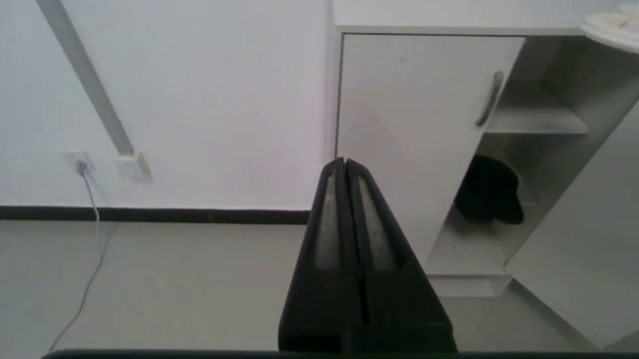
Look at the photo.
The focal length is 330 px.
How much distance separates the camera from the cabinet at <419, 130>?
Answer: About 53.8 cm.
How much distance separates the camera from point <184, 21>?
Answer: About 69.5 cm.
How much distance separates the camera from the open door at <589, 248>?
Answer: About 68.5 cm.
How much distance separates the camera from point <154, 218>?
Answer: About 111.9 cm.
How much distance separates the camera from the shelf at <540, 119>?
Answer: About 65.3 cm.
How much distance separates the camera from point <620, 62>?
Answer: About 57.2 cm.
